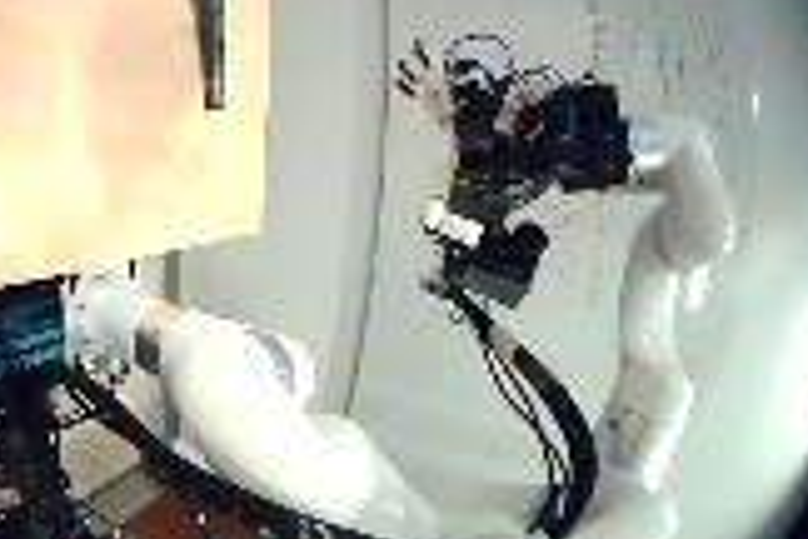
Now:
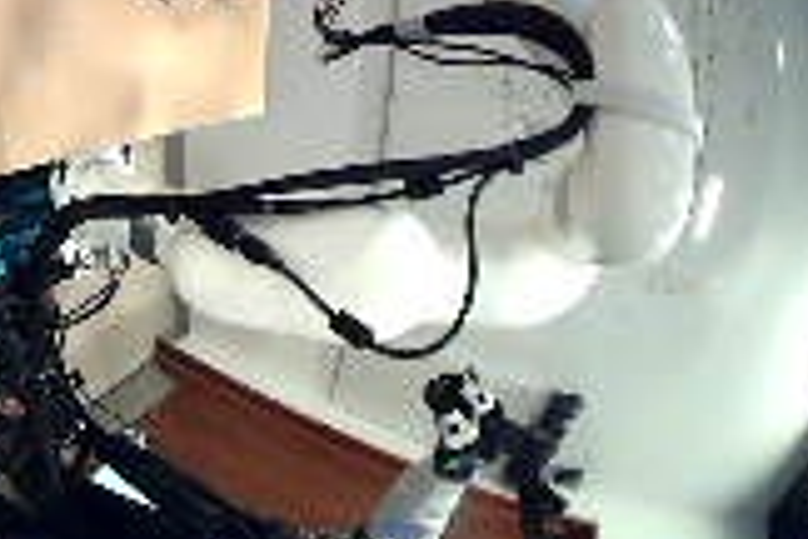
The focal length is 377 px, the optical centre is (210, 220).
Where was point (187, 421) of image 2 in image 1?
[173, 529]
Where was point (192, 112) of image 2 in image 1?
[189, 229]
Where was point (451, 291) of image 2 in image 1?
moved
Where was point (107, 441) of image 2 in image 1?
out of view
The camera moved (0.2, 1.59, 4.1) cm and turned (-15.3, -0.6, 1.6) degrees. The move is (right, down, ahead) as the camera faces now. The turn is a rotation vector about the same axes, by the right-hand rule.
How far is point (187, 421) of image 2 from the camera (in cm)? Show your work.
Match in image 1: (173, 529)
Lens distortion: too large to triangulate
Estimated depth ≈ 162.2 cm
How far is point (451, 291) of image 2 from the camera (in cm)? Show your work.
Match in image 1: it moved, so can't triangulate
Estimated depth ≈ 20.7 cm
